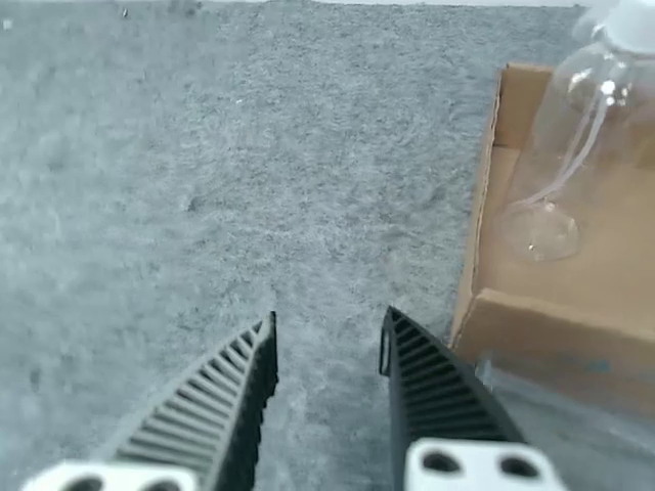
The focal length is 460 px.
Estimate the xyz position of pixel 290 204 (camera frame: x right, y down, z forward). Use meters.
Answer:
(-0.021, -0.026, 0.260)

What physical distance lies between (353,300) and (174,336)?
0.087m

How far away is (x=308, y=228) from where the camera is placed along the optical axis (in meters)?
0.249

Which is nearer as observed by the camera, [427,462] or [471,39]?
[427,462]

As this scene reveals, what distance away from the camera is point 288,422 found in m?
0.195

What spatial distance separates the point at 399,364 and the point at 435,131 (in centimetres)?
21.0

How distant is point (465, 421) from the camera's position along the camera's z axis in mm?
87

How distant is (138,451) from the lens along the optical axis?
8.0cm

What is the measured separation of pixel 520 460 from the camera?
74mm

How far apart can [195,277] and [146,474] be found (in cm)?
17.1

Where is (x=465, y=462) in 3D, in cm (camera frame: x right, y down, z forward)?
(2.1, 3.3, 7.3)

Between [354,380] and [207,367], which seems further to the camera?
[354,380]

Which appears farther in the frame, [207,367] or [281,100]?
[281,100]

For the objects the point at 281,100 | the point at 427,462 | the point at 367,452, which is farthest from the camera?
the point at 281,100

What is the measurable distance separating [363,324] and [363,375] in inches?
0.96

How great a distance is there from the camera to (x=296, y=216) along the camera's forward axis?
0.835ft

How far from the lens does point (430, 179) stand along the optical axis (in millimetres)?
263

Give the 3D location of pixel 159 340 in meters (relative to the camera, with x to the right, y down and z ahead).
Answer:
(-0.080, 0.042, 0.219)

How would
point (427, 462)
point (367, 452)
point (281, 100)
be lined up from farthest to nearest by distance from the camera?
1. point (281, 100)
2. point (367, 452)
3. point (427, 462)

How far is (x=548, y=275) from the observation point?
22.5 centimetres

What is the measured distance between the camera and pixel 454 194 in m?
0.256

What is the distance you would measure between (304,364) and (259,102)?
18.5 centimetres
